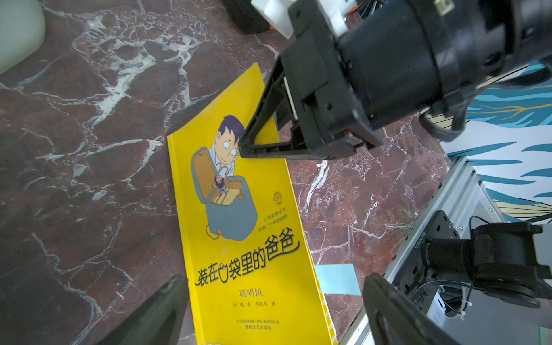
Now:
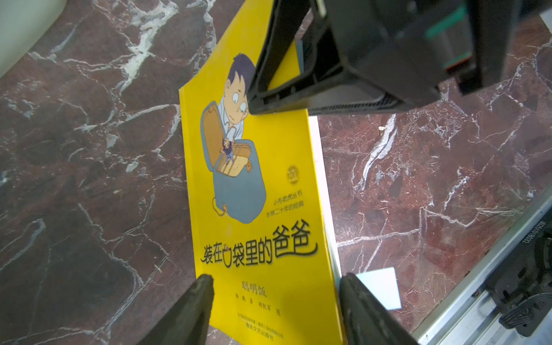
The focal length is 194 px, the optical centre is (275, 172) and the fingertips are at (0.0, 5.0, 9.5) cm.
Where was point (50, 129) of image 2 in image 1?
[7, 157]
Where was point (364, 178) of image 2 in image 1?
[307, 203]
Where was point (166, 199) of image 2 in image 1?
[133, 225]
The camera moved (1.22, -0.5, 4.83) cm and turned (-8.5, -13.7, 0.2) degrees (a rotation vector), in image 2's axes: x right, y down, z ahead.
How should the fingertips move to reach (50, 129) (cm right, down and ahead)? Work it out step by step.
Match in image 1: (7, 157)
Lens distortion: small
With the camera's turn undone = (7, 157) rotated by (8.5, 13.7, -0.2) degrees = (106, 135)
Shift in x = 106 - 50 = 56 px
Pixels from centre = 106 - 275 = -169 px
Depth = (focal length * move right - pixels from centre * move ahead) / shift = (194 * 1.22 - (-169) * 4.83) / 56 = (236.68 - (-816.27)) / 56 = 1052.95 / 56 = 18.8 cm
Right of the camera ~ -21.9 cm
Down from the camera ~ -3.9 cm
Offset = (right, down, depth) - fingertips = (-21.9, -3.9, 18.8) - (0.0, 5.0, 9.5) = (-21.9, -8.9, 9.3) cm
Would closing now pinch that exact spot? no
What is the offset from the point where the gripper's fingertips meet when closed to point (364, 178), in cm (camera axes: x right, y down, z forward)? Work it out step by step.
Match in image 1: (307, 203)
Lens distortion: small
With the camera's turn undone = (307, 203) rotated by (8.5, 13.7, -0.2) degrees = (357, 175)
Shift in x = 357 - 364 = -7 px, too small to triangulate
Depth ~ 23.2 cm
Right of the camera = (x - centre x) * depth / focal length = (364 - 275) * 23.2 / 194 = 10.6 cm
Down from the camera = (y - centre y) * depth / focal length = (178 - 172) * 23.2 / 194 = 0.7 cm
Offset = (right, down, depth) - fingertips = (10.6, 0.7, 23.2) - (0.0, 5.0, 9.5) = (10.6, -4.3, 13.7) cm
Would closing now pinch that exact spot? no
